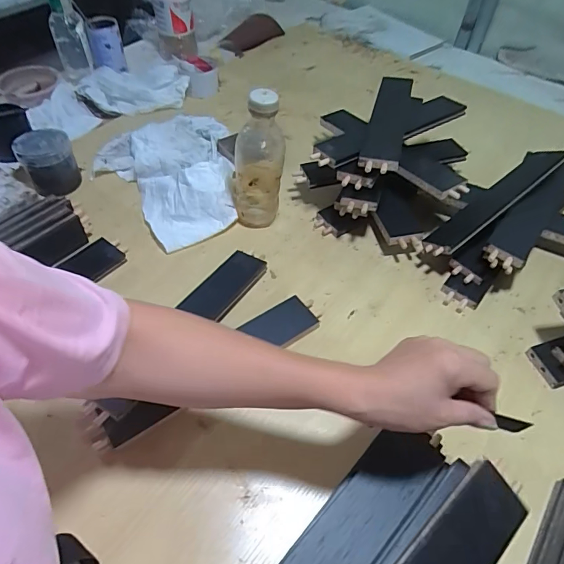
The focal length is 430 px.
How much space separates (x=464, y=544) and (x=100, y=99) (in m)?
0.95

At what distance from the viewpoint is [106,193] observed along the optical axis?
0.74 metres

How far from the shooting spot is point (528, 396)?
543 millimetres

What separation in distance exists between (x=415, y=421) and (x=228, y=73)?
0.88 meters

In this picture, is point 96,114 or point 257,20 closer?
point 96,114

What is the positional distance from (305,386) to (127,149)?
0.62 meters

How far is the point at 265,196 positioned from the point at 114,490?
0.42m

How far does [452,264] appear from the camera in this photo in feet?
2.12

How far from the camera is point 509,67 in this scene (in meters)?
1.11

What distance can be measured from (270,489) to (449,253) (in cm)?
39.9

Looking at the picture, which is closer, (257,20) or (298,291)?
(298,291)

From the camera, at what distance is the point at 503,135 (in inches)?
30.79

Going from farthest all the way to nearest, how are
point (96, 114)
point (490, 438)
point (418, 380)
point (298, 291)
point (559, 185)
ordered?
1. point (96, 114)
2. point (559, 185)
3. point (298, 291)
4. point (490, 438)
5. point (418, 380)

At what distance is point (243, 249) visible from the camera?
649mm

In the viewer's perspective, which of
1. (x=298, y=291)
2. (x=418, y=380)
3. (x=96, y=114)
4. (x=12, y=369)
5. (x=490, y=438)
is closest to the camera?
(x=12, y=369)

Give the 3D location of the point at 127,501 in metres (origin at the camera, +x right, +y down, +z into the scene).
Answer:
(-0.159, 0.225, 0.445)

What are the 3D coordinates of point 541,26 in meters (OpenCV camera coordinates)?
(0.653, -0.644, 1.090)

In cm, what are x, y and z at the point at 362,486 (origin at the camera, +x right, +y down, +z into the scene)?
(7.7, 19.3, 41.1)

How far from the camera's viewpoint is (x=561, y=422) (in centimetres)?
52.8

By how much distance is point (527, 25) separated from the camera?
109.1 cm

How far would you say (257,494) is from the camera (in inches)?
17.97

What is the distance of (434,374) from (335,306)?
0.28 m

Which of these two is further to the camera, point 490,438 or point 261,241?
point 261,241
